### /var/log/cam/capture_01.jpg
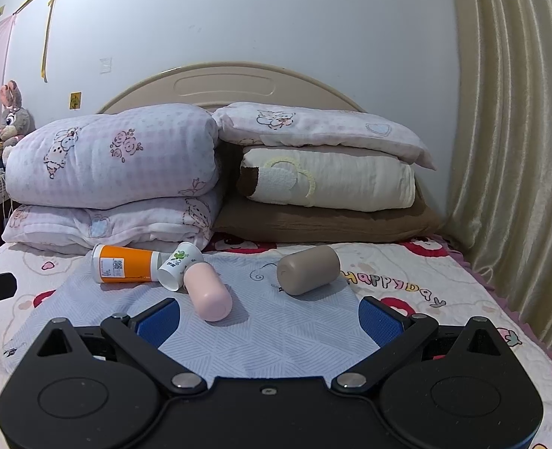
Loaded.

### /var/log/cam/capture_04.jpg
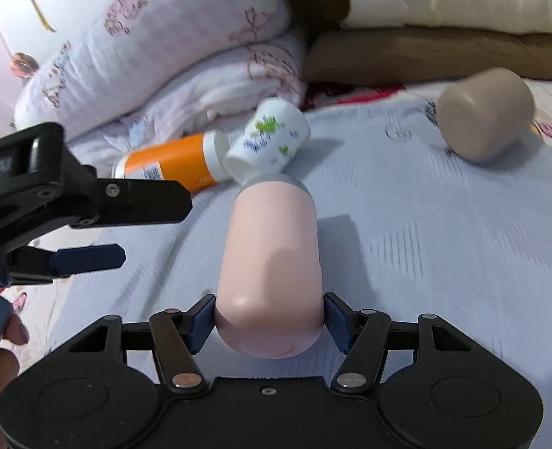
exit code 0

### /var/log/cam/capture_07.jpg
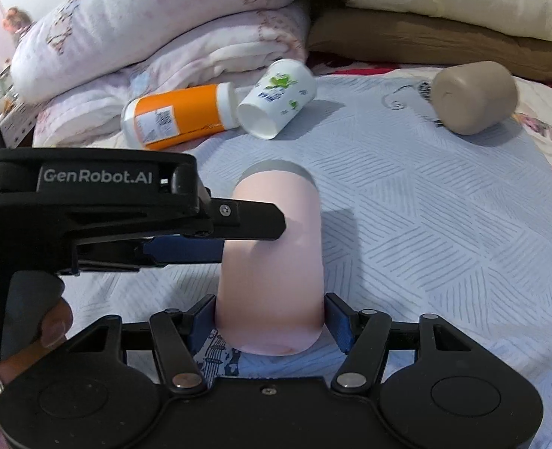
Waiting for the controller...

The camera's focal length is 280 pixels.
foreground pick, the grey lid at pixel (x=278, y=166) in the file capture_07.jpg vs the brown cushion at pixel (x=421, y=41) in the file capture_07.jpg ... The grey lid
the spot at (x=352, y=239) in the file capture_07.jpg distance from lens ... 21 centimeters
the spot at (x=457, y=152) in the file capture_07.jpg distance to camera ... 24 centimeters
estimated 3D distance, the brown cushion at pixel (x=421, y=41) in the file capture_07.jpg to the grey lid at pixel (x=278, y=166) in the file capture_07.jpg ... 45 centimeters
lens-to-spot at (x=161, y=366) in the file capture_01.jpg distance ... 6 centimeters
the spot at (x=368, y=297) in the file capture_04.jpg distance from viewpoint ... 17 centimeters
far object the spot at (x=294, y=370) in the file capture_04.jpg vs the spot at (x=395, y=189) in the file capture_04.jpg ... The spot at (x=395, y=189) in the file capture_04.jpg
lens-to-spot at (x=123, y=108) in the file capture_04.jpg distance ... 42 centimeters
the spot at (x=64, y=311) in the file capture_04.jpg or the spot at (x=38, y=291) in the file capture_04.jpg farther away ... The spot at (x=38, y=291) in the file capture_04.jpg
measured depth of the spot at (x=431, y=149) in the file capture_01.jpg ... 119 centimeters
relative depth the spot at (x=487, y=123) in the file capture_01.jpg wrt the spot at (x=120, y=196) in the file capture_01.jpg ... 29 centimeters
